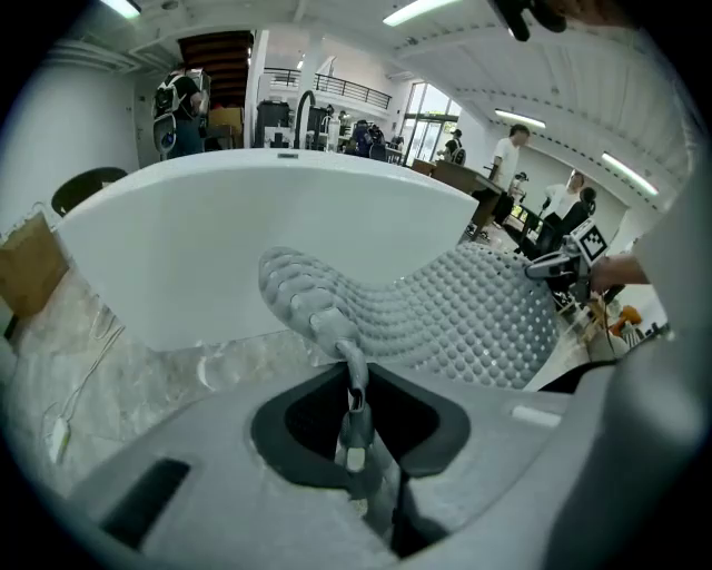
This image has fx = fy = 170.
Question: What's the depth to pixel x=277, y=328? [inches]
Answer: ~24.1 inches

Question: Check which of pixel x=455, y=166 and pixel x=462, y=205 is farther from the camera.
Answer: pixel x=455, y=166

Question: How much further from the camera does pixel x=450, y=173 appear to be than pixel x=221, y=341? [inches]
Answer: ~32.4 inches

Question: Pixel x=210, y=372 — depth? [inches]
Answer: ~17.0 inches

